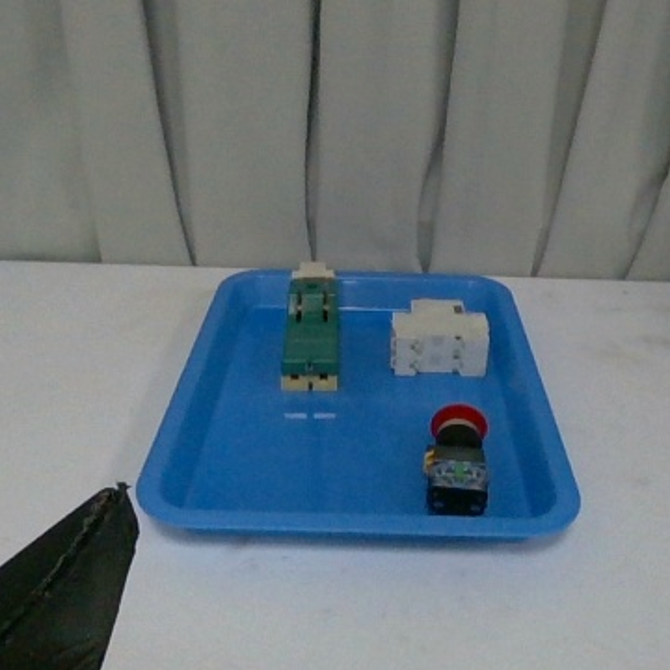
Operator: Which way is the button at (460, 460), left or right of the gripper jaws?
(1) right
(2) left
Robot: 1
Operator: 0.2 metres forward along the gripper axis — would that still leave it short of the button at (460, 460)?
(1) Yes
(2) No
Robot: 1
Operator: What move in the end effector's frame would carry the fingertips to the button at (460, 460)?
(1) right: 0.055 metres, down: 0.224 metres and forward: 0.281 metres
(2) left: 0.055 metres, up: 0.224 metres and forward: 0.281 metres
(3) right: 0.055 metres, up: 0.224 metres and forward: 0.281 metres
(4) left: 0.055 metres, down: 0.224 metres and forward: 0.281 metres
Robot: 1
